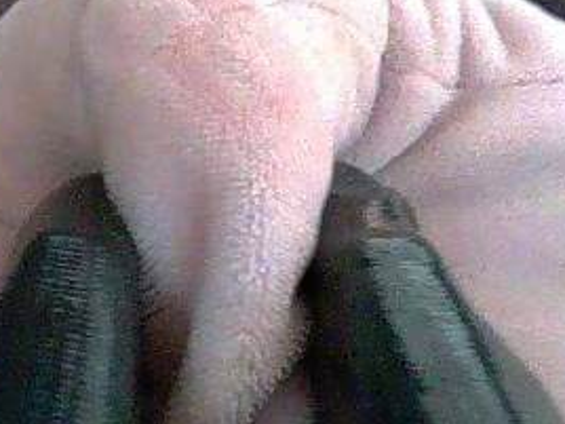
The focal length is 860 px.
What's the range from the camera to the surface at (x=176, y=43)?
8.3cm
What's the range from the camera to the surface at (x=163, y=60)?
8.2cm
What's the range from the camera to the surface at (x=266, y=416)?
7.6cm
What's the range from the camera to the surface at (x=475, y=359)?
6.7cm
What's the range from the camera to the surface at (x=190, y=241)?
7.5cm
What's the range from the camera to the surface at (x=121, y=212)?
7.9cm
